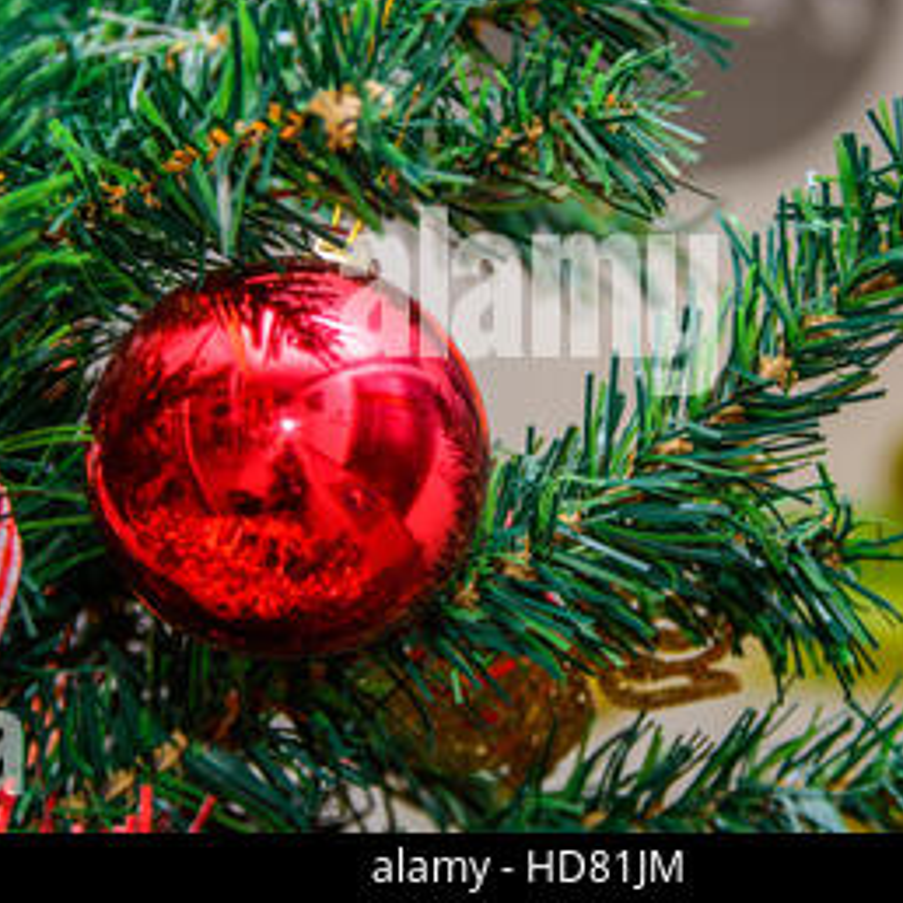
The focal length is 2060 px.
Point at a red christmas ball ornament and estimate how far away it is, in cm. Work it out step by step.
Pixel: (288, 460)
Edges: (89, 467), (488, 449)
Size in pixels = sqrt((488 - 89)^2 + (467 - 449)^2) = 399 px
Real size: about 6.7 cm
Depth = focal length * real size / size in pixels = 2060 * 6.7 / 399 = 34.6 cm
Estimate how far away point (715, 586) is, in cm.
37.7
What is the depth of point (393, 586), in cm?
34.9
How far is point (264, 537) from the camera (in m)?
0.34
